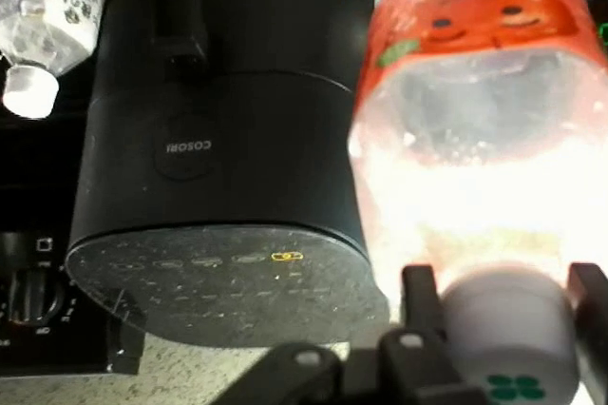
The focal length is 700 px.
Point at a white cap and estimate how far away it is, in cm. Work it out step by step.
Position in the image: (30, 85)
Edges: (23, 116), (36, 66)
Span in the image = sqrt((36 - 23)^2 + (116 - 66)^2) = 52 px
Physical span ≈ 3.5 cm
Distance from the camera = focal length * physical span / span in the image = 700 * 3.5 / 52 = 47.1 cm
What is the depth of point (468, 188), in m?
0.167
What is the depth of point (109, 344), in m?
0.681
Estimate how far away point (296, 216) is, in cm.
48.9
